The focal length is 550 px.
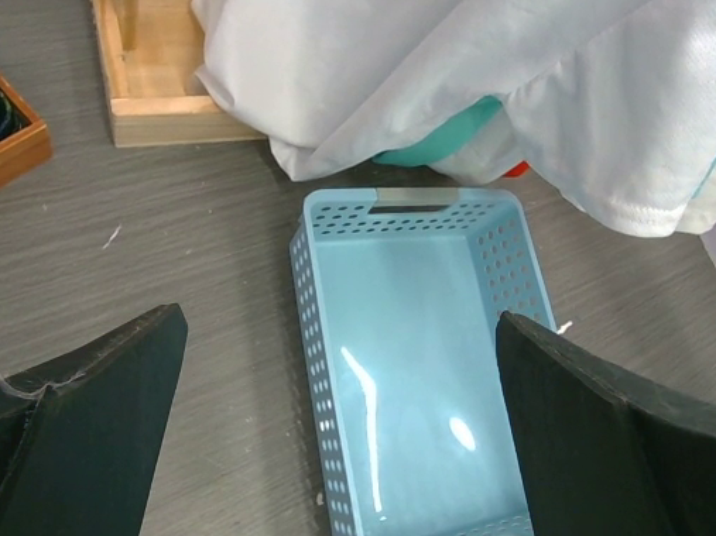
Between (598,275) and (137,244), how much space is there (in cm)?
48.9

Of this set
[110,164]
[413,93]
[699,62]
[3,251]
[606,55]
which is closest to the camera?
[699,62]

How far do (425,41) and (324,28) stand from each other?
0.12 m

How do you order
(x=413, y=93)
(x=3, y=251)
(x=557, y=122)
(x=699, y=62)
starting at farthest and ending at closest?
(x=3, y=251)
(x=413, y=93)
(x=557, y=122)
(x=699, y=62)

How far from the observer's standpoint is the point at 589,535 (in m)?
0.10

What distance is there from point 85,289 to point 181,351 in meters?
0.32

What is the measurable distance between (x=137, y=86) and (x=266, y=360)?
27.0 cm

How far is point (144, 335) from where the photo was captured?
12.0 centimetres

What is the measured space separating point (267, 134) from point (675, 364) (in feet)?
1.70

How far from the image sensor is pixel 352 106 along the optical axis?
17.26 inches

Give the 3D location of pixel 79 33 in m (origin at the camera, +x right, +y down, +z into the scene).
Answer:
(-0.251, -0.212, 0.487)

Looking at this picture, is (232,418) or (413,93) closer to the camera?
(413,93)

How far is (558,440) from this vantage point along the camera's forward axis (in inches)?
4.24

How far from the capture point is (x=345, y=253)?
1.695ft

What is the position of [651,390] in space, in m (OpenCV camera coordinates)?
(0.049, 0.020, 0.093)

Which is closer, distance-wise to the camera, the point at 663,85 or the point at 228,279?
the point at 663,85

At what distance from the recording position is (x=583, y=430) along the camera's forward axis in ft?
0.32

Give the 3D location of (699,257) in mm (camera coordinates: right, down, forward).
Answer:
(434, -14, 706)

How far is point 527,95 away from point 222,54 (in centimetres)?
24.3

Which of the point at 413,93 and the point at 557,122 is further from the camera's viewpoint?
the point at 413,93

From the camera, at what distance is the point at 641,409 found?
8.1 centimetres

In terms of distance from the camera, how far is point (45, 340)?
406 millimetres

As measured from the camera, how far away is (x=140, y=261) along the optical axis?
0.45 m
